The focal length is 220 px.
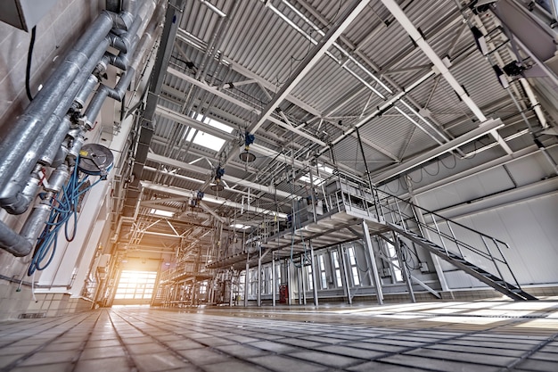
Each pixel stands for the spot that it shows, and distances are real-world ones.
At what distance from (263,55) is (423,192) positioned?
30.2 ft

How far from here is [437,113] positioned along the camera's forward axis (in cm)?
811

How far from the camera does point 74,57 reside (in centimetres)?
191

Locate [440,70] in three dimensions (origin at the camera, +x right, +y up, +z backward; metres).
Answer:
(4.21, 3.02, -5.70)

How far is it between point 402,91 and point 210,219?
1155 centimetres

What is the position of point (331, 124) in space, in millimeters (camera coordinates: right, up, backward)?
(2083, 2457, -8742)

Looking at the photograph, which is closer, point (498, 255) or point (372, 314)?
point (372, 314)

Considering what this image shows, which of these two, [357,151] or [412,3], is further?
[357,151]

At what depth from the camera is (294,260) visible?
1180 cm

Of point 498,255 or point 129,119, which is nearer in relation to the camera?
point 129,119

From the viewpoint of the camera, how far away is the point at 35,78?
6.46 ft

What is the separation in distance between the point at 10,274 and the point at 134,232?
14809 millimetres

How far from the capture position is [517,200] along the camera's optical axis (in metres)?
7.88

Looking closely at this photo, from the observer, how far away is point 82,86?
2.03m

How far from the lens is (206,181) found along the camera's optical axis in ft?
31.9

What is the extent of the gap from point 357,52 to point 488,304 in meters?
6.45

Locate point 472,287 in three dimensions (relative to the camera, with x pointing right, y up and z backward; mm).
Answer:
(6980, -3658, -7879)

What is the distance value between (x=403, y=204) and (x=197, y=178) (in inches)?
410

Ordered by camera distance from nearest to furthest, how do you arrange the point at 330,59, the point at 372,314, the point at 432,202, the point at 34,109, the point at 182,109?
the point at 34,109 → the point at 372,314 → the point at 330,59 → the point at 182,109 → the point at 432,202

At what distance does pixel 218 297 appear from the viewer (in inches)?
531

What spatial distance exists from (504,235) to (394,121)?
5671 millimetres

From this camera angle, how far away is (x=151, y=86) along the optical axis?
16.1ft

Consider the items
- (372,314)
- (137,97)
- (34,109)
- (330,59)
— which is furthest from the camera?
(330,59)
